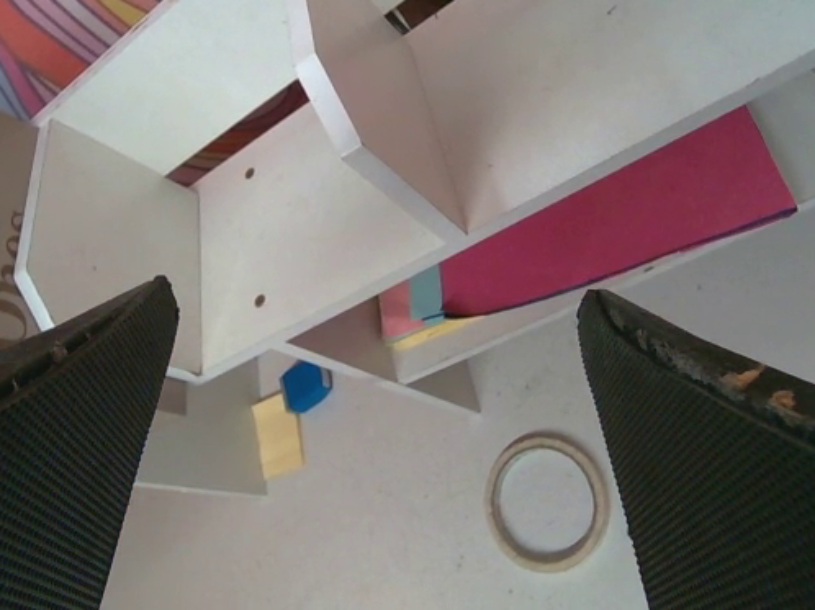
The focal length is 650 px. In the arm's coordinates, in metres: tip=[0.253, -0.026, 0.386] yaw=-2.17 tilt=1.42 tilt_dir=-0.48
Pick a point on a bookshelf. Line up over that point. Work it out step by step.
Bookshelf: pixel (691, 0)
Where the gripper would land: (585, 411)
Gap right in the picture ≈ 0.074 m
Gap up in the picture ≈ 0.167 m
Picture right, in the arm's axes = (cos(yaw), sin(yaw)) = (cos(-2.17), sin(-2.17)) = (-0.564, -0.826)
Picture up, in the arm's axes = (-sin(yaw), cos(yaw)) = (0.826, -0.564)
Move = gap right × picture right + gap up × picture up = 0.074 × (-0.564, -0.826) + 0.167 × (0.826, -0.564) = (0.096, -0.155) m
Target = tip + move = (0.253, -0.026) + (0.096, -0.155) = (0.349, -0.181) m
Distance to move = √(0.096² + (-0.155)²) = 0.182 m
Lined up before moving (within 0.02 m)? 0.182 ≥ 0.02, so no
